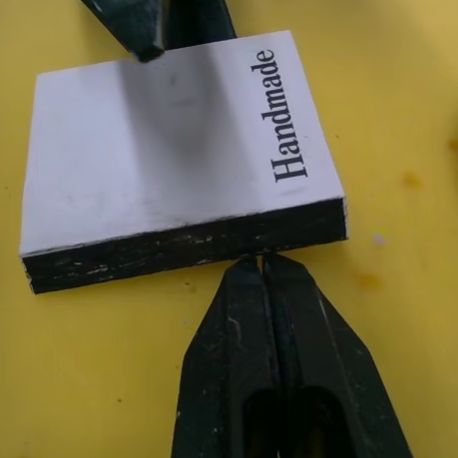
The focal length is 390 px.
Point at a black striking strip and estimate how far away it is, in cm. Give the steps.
Location: (190, 246)
Endpoints: (27, 275), (344, 218)
Apparent span = sqrt((344 - 27)^2 + (275 - 218)^2) = 322 px
Physical span: about 8.3 cm
Distance = focal length * physical span / apparent span = 390 * 8.3 / 322 = 10.1 cm
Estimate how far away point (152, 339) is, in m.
0.098
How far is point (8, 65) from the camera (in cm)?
14.2
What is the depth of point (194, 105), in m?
0.113
